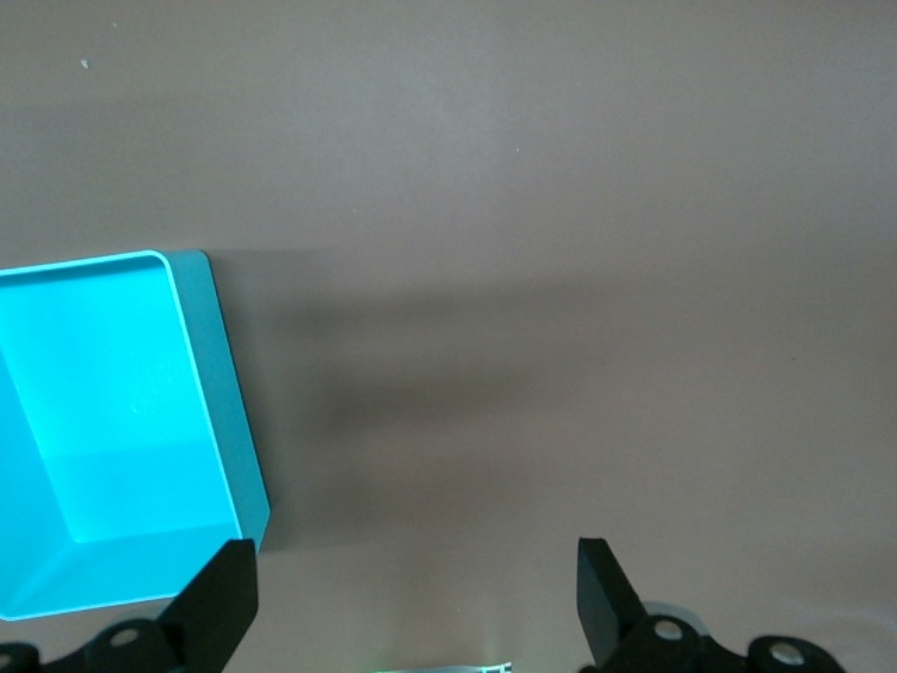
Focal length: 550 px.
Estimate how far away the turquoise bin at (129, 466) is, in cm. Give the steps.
True size ~ 33.6 cm
Edge pixels: (92, 258), (140, 601)
Size in pixels = sqrt((140 - 92)**2 + (601 - 258)**2) = 346 px
Distance from the camera = focal length * true size / size in pixels = 550 * 33.6 / 346 = 53.4 cm
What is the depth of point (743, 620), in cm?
68.0
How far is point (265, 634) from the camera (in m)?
0.648
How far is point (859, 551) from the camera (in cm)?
65.9
